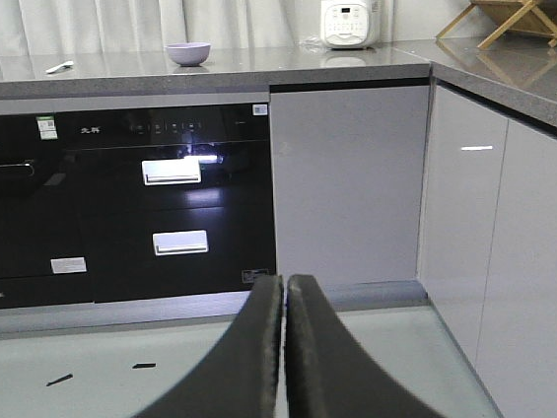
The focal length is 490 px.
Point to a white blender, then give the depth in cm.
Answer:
(351, 13), 162.0 cm

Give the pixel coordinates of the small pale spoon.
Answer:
(58,67)

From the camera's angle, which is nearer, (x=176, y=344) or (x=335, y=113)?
(x=335, y=113)

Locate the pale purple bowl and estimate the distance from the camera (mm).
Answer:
(189,54), 1402 mm

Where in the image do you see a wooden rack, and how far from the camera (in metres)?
(504,2), 1.518 metres

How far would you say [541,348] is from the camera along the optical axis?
3.029 ft

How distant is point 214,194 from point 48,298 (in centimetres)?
62.5

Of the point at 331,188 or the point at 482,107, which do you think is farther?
the point at 331,188

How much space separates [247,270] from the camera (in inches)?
63.13

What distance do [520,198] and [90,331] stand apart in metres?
1.362

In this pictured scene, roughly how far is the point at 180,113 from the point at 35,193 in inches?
18.80

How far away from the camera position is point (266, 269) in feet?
5.268

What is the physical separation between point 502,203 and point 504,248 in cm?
9.6

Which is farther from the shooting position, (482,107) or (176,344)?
(176,344)

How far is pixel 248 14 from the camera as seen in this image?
1.877m

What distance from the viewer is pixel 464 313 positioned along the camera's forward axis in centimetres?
126.8

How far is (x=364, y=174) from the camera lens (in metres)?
1.478

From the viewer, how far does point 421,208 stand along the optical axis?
1.526m

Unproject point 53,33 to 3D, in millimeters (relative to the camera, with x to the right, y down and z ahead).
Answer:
(-804, -632, 1769)

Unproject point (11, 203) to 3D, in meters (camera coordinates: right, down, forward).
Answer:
(-0.752, -0.016, 1.414)

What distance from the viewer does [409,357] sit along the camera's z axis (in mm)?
1447
